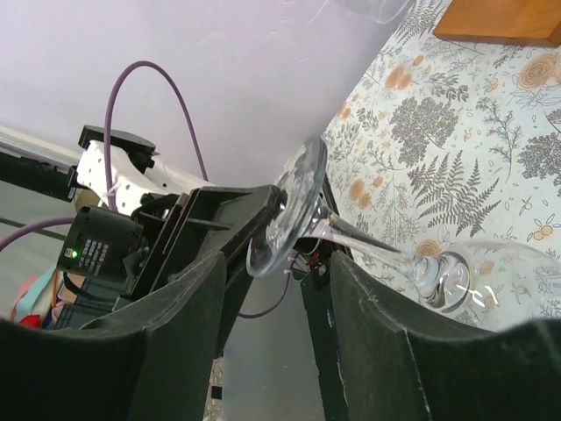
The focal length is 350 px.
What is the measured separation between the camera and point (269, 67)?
75.2cm

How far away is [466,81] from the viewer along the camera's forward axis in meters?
0.46

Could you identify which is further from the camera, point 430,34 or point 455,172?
point 430,34

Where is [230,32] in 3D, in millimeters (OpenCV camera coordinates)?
(-103, -372, 698)

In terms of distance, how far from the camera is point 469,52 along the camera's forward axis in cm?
47.8

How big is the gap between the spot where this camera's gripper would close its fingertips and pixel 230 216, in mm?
69

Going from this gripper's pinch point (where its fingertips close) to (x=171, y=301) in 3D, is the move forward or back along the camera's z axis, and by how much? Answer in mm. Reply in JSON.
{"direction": "back", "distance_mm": 60}

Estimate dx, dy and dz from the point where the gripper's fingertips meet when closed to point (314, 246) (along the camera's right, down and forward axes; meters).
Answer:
(0.064, 0.041, 0.494)

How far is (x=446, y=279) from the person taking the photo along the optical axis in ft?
0.56

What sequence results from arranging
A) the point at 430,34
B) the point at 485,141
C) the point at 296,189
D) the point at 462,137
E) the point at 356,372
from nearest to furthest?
the point at 356,372 → the point at 296,189 → the point at 485,141 → the point at 462,137 → the point at 430,34

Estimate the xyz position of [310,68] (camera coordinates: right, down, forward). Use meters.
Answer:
(0.066, -0.322, 0.760)

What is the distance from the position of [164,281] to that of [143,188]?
8.38 inches

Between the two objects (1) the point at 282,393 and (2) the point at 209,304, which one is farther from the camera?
(1) the point at 282,393

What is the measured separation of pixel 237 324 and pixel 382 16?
78.7 centimetres

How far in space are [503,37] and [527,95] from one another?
3.51 inches

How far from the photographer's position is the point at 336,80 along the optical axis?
0.78m

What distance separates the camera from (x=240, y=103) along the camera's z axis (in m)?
0.80

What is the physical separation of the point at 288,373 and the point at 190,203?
0.48 meters

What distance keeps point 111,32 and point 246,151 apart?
0.38 metres

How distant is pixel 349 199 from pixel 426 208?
185 mm

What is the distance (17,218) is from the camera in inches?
103.92

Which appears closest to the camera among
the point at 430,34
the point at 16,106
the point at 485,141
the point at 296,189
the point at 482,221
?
the point at 296,189

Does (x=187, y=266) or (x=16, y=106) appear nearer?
(x=187, y=266)

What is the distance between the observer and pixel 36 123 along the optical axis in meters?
0.79

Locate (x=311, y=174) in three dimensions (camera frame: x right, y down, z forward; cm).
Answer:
(1.3, -1.7, 14.9)

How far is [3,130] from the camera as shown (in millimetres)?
781

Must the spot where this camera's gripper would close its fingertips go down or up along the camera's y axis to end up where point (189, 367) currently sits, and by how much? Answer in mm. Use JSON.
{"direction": "down", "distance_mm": 21}
